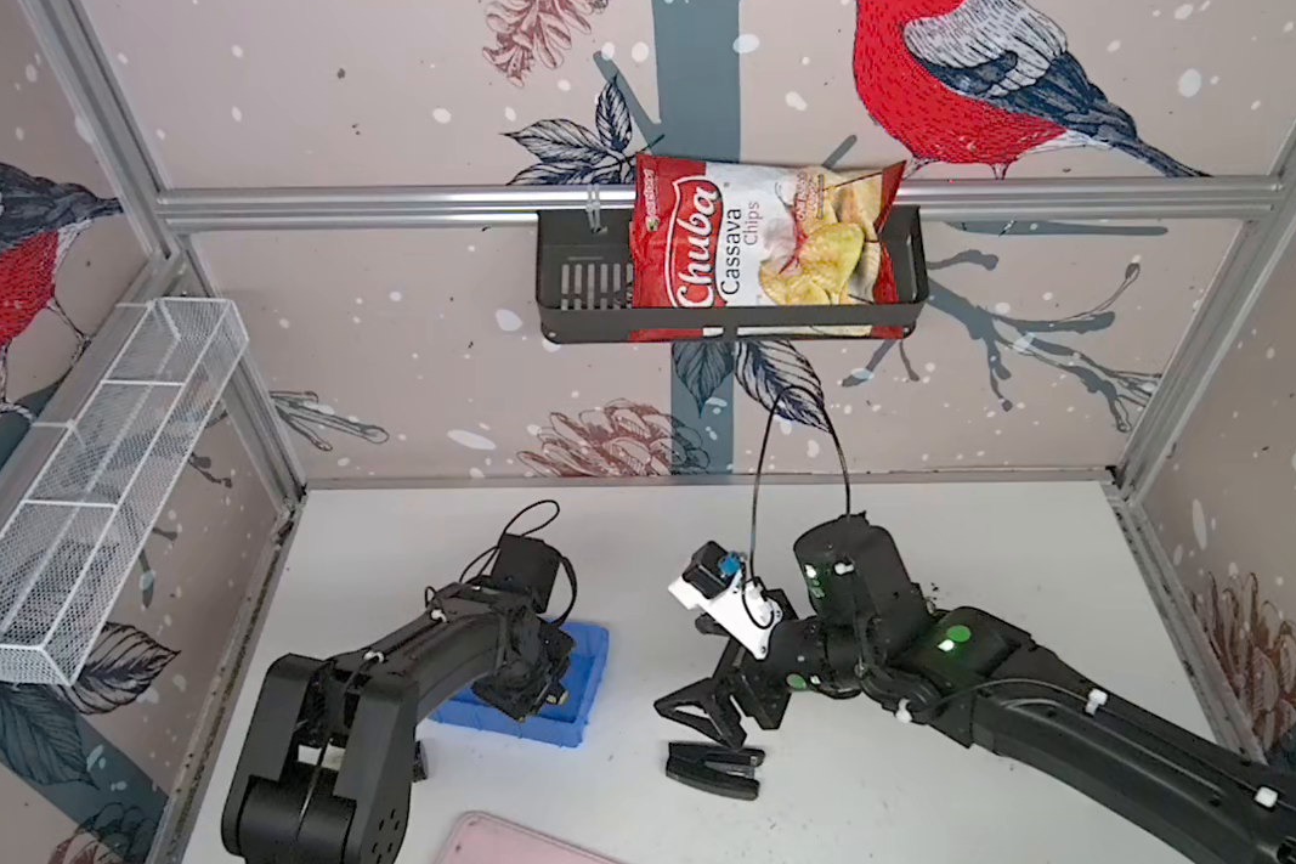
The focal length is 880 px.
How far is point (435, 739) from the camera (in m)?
0.987
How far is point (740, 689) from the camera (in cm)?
67.2
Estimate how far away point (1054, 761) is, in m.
0.529
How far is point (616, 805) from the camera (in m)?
0.936
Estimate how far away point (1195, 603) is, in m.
1.141
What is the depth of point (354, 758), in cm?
52.1
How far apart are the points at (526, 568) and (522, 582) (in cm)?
1.5
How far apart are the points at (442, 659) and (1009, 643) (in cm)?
38.8
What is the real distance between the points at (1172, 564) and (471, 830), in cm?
96.7
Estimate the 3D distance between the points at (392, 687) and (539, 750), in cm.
46.0
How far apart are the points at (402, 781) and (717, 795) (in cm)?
46.7
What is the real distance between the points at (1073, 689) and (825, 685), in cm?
18.6
